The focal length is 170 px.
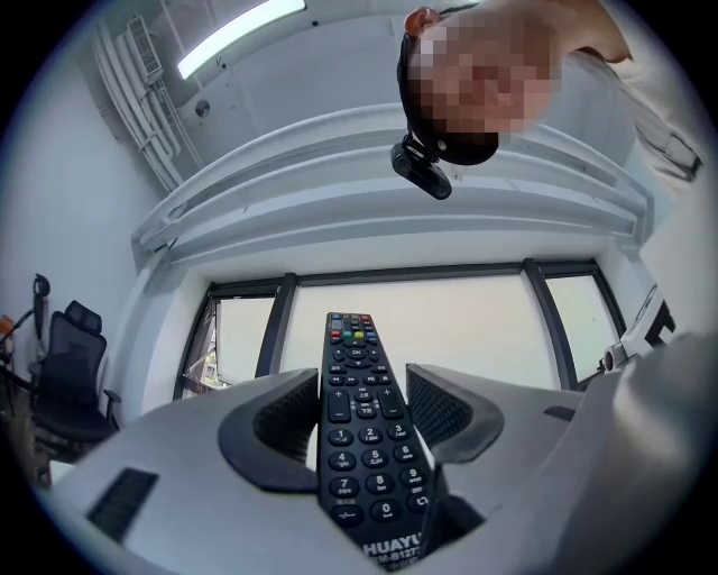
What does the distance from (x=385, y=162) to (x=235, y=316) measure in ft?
5.02

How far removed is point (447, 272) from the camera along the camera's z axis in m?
0.98

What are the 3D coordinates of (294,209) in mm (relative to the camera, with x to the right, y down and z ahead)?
(-408, -476, 954)

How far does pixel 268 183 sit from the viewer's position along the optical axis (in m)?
0.76

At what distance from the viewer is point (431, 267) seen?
1009mm

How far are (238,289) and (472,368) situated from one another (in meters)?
1.67

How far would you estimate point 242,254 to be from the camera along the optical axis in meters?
0.96

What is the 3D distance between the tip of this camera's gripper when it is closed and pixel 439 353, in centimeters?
85.2

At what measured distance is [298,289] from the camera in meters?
1.16

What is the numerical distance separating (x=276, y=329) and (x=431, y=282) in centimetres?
98.6

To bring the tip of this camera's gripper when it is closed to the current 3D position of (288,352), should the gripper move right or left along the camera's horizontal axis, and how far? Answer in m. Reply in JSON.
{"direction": "left", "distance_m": 0.438}

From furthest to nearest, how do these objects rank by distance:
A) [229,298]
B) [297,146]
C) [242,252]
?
[229,298], [242,252], [297,146]

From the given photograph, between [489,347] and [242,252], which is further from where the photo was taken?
[242,252]

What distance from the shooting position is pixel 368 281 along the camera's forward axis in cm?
108.1

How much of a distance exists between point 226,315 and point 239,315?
0.628 feet

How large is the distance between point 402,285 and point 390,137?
81.6 centimetres

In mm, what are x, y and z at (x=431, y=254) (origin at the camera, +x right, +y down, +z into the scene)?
(401, -183, 913)

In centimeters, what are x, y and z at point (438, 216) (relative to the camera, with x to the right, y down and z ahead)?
(42.9, -39.1, 85.4)

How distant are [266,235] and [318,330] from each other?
28.72 inches

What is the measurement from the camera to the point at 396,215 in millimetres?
902

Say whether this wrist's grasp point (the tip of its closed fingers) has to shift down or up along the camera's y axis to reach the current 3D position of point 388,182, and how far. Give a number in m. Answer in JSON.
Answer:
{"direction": "up", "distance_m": 0.592}

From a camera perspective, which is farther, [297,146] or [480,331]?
[480,331]

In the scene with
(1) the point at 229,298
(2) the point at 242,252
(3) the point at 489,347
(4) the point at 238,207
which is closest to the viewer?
(3) the point at 489,347

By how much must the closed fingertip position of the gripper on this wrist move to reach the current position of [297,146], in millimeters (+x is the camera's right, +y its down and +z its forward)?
(-292, -688, 503)

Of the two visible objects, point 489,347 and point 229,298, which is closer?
point 489,347

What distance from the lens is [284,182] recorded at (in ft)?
2.50

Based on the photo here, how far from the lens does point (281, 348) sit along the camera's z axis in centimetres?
91.3
